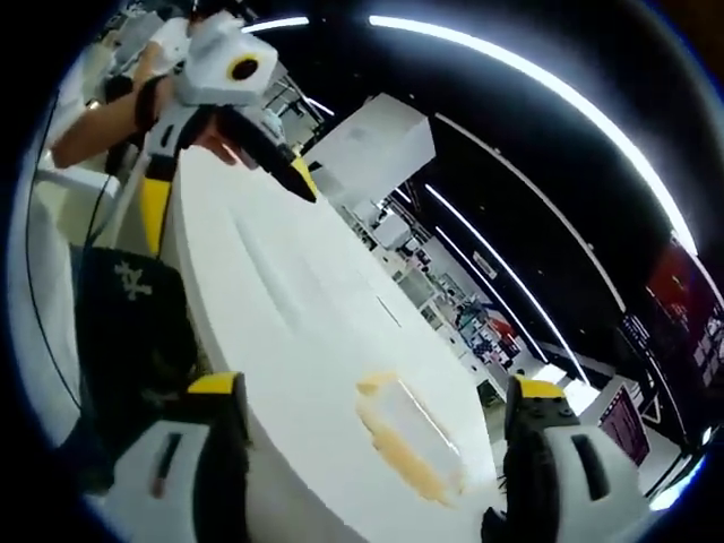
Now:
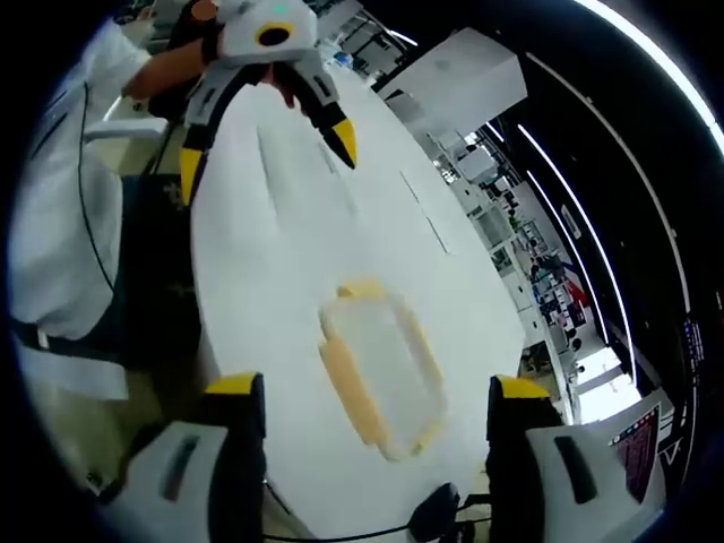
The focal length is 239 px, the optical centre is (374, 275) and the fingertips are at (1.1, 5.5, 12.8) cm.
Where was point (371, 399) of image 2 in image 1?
[423, 466]
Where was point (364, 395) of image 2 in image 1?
[418, 465]
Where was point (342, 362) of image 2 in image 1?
[394, 447]
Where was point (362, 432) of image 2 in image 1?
[422, 491]
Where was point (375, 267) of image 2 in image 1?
[370, 356]
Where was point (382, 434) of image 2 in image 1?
[438, 489]
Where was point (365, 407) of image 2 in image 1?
[421, 474]
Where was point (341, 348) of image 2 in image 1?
[390, 437]
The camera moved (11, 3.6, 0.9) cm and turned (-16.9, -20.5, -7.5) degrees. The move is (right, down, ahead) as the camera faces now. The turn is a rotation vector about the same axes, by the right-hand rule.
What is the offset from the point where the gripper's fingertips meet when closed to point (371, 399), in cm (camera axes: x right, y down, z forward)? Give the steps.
Same point in image 1: (423, 466)
Lens distortion: large, but it mostly cancels out here
Without the rotation = (423, 466) rotated by (16.9, 20.5, 7.5) degrees = (484, 394)
Parallax in x = 484 - 371 = 113 px
Pixels from centre = 484 - 374 = 110 px
Depth = (focal length * move right - pixels from centre * move ahead) / parallax = (239 * 11 - 110 * 0.9) / 113 = (2629 - 99) / 113 = 2530 / 113 = 22.4 cm
Right of the camera: about -0.3 cm
Down from the camera: about 13.0 cm
From the fingertips = (right, down, depth) - fingertips = (-0.3, 13.0, 22.4) - (1.1, 5.5, 12.8) = (-1.4, 7.5, 9.6) cm
Between the fingers? no
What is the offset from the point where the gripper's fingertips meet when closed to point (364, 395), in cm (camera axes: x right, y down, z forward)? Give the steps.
Same point in image 1: (418, 465)
Lens distortion: large, but it mostly cancels out here
Without the rotation = (418, 465) rotated by (16.9, 20.5, 7.5) degrees = (479, 392)
Parallax in x = 479 - 364 = 115 px
Pixels from centre = 479 - 374 = 105 px
Depth = (focal length * move right - pixels from centre * move ahead) / parallax = (239 * 11 - 105 * 0.9) / 115 = (2629 - 94.5) / 115 = 2534.5 / 115 = 22.0 cm
Right of the camera: about -1.0 cm
Down from the camera: about 12.1 cm
From the fingertips = (right, down, depth) - fingertips = (-1.0, 12.1, 22.0) - (1.1, 5.5, 12.8) = (-2.1, 6.6, 9.2) cm
Between the fingers? no
